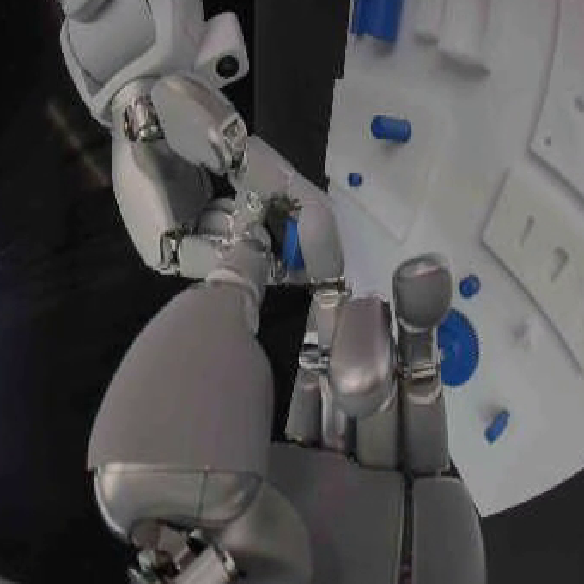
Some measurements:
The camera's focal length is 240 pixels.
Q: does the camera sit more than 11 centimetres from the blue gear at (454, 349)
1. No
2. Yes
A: 2.
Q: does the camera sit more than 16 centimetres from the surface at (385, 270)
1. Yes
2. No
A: 1.
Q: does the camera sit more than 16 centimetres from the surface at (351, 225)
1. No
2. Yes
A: 2.
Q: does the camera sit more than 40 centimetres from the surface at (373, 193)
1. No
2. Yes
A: 1.
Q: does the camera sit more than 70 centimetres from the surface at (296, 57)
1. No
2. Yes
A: 1.
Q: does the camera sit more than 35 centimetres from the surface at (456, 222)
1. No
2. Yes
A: 1.
